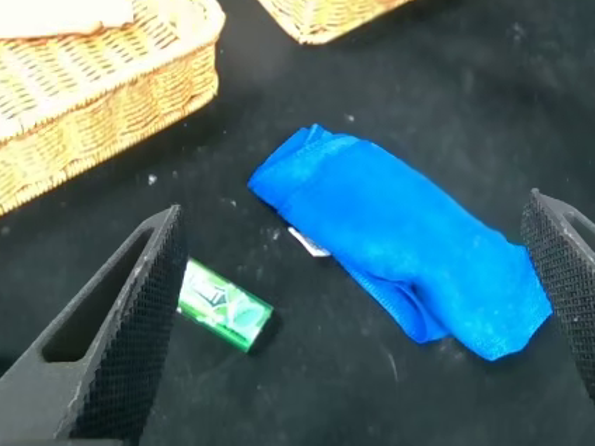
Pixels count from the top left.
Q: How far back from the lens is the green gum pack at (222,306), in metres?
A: Around 0.27 metres.
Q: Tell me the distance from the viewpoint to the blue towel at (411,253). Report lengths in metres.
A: Around 0.27 metres.
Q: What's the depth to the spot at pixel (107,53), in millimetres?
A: Around 339 millimetres.
